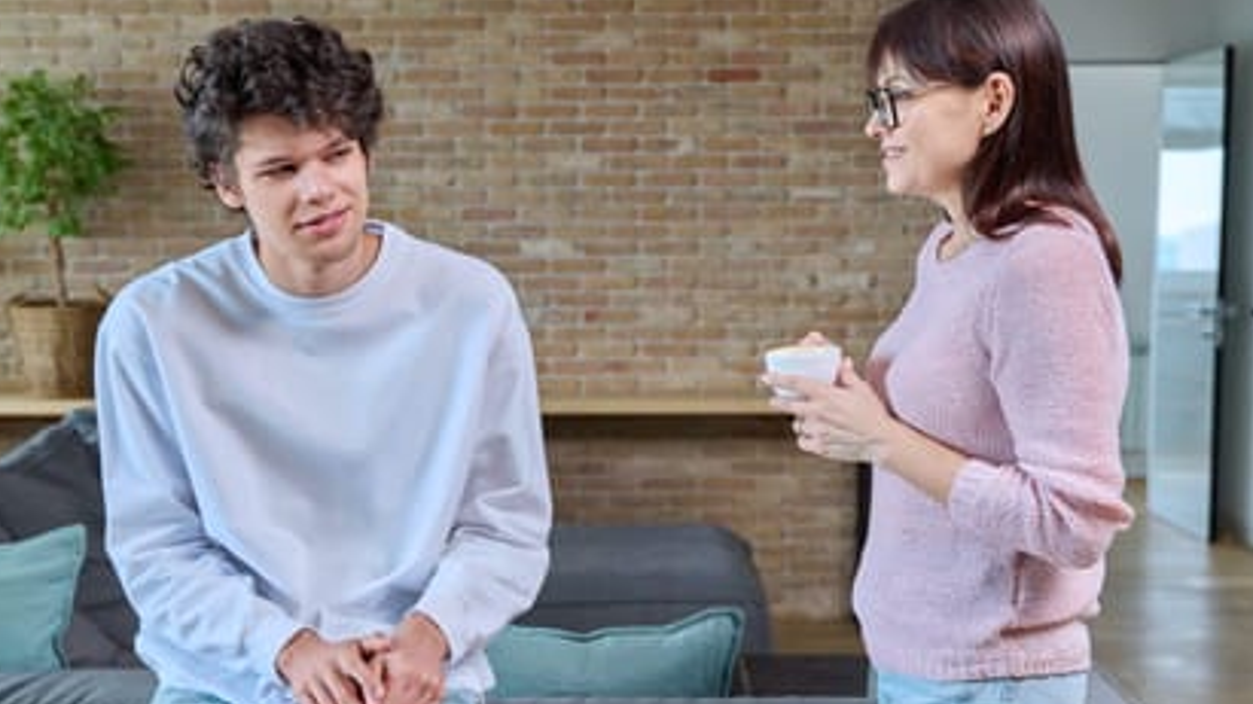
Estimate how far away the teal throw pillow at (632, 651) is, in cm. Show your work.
Endpoints: (489, 654), (743, 651)
Actual size ≈ 33.4 cm
Apparent size = √((743 − 489)² + (654 − 651)²) = 254 px
Focal length ≈ 1740 px
Distance from the camera = focal length × actual size ÷ apparent size = 1740 × 33.4 ÷ 254 = 228.8 cm
